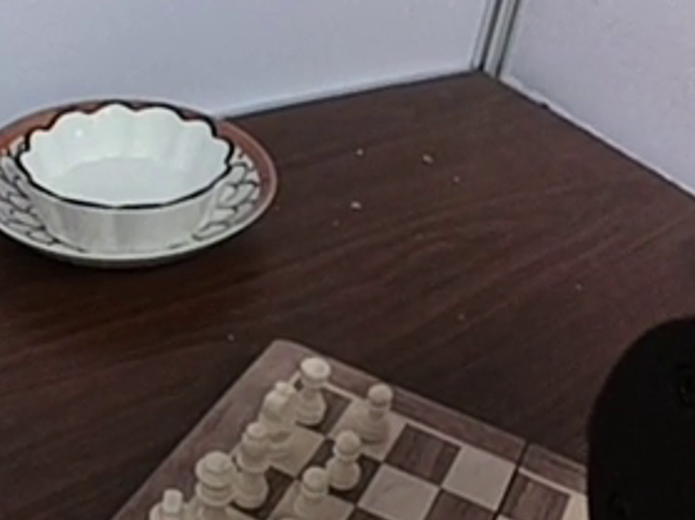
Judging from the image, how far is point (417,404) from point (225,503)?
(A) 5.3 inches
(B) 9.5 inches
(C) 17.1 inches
(A) 5.3 inches

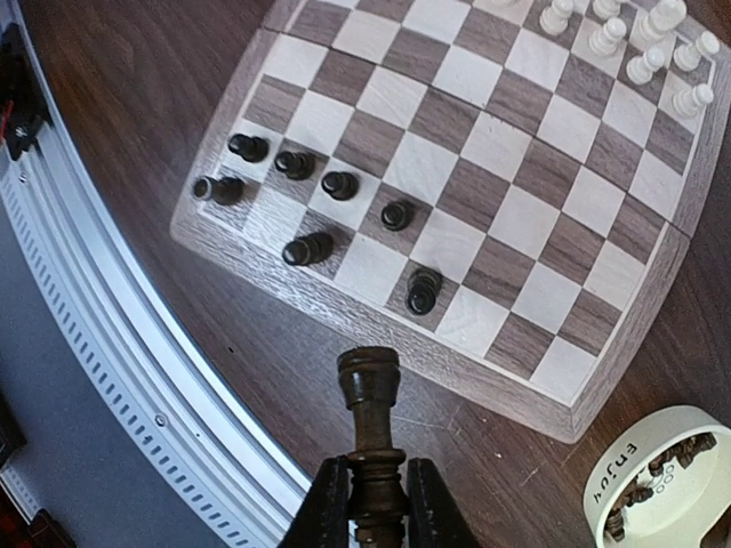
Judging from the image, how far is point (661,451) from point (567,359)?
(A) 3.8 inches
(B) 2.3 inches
(A) 3.8 inches

